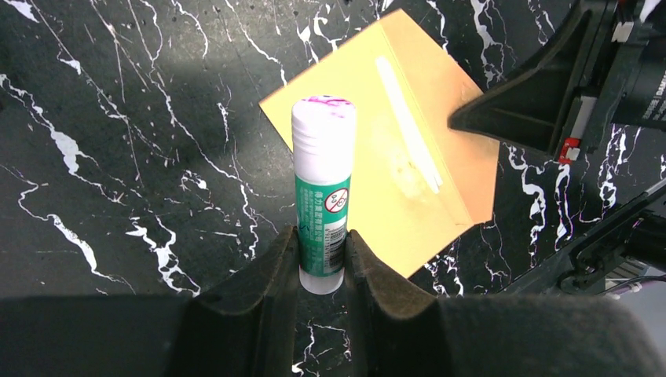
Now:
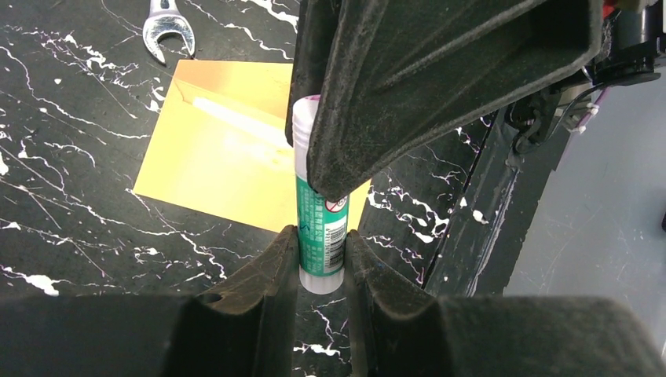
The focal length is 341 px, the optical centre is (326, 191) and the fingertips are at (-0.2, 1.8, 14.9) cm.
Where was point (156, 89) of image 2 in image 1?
[319, 19]
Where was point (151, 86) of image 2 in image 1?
[318, 11]
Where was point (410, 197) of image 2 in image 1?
[455, 273]
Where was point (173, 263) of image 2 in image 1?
[214, 208]
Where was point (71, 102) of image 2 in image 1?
out of view
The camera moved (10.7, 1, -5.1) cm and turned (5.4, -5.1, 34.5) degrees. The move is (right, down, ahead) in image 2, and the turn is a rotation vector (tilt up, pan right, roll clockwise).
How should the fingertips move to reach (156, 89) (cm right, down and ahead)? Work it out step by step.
In image 1: (319, 19)
Lens distortion: small
Without the rotation = (319, 19) rotated by (-5.4, 5.1, -34.5) degrees = (265, 81)
Shift in x = 265 - 156 = 109 px
Pixels from centre = 265 - 326 = -61 px
Depth = (focal length × move right - pixels from centre × move ahead) / shift = (341 × 10.7 - (-61) × (-5.1)) / 109 = (3648.7 - 311.1) / 109 = 3337.6 / 109 = 30.6 cm
Right of the camera ≈ -15.4 cm
Down from the camera ≈ -9.2 cm
From the fingertips = (right, down, depth) - fingertips = (-15.4, -9.2, 30.6) - (-0.2, 1.8, 14.9) = (-15.2, -11.0, 15.7) cm
Between the fingers? no
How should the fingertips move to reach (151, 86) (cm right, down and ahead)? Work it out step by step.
In image 1: (318, 11)
Lens distortion: small
Without the rotation = (318, 11) rotated by (-5.4, 5.1, -34.5) degrees = (260, 75)
Shift in x = 260 - 151 = 109 px
Pixels from centre = 260 - 326 = -66 px
Depth = (focal length × move right - pixels from centre × move ahead) / shift = (341 × 10.7 - (-66) × (-5.1)) / 109 = (3648.7 - 336.6) / 109 = 3312.1 / 109 = 30.4 cm
Right of the camera ≈ -15.8 cm
Down from the camera ≈ -9.5 cm
From the fingertips = (right, down, depth) - fingertips = (-15.8, -9.5, 30.4) - (-0.2, 1.8, 14.9) = (-15.6, -11.3, 15.5) cm
Between the fingers? no
